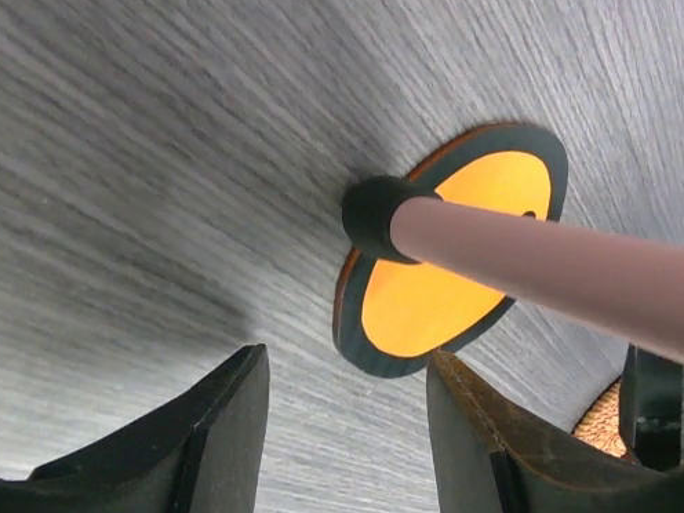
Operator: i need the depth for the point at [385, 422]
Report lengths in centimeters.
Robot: The point at [385, 422] sits about 21.3 centimeters away.
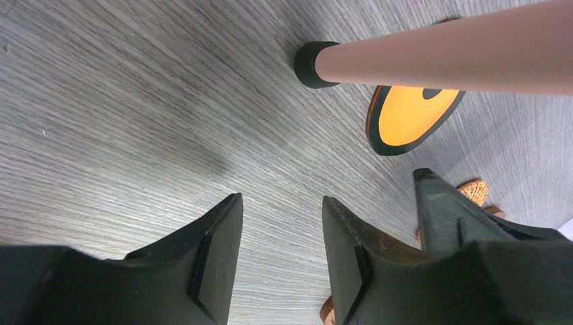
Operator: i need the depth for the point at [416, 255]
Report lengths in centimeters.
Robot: The point at [416, 255] sits about 7.2 centimeters away.
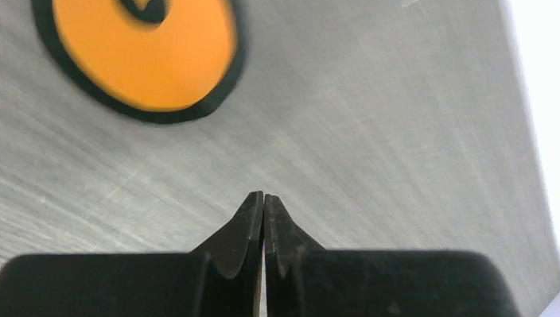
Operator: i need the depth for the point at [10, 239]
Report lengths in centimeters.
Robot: The point at [10, 239] sits about 14.2 centimeters away.
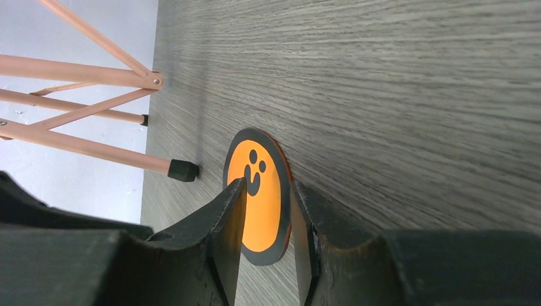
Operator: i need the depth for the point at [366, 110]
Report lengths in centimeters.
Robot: The point at [366, 110] sits about 11.8 centimeters away.
